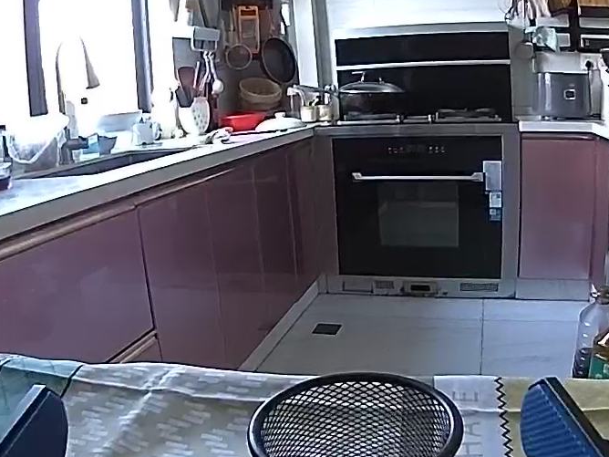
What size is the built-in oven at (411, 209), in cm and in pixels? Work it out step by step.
Actual size ≈ 80.4 cm
Edge pixels: (335, 208), (517, 211)
Apparent size = sqrt((517 - 335)^2 + (211 - 208)^2) = 182 px
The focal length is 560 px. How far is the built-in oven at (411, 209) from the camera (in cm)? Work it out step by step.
Depth = focal length * actual size / apparent size = 560 * 80.4 / 182 = 247.4 cm
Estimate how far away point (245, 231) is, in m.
1.834
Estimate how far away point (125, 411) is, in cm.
39.6
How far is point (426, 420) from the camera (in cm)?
23.5
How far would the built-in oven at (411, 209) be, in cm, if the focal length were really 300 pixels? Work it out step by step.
Depth = focal length * actual size / apparent size = 300 * 80.4 / 182 = 132.5 cm
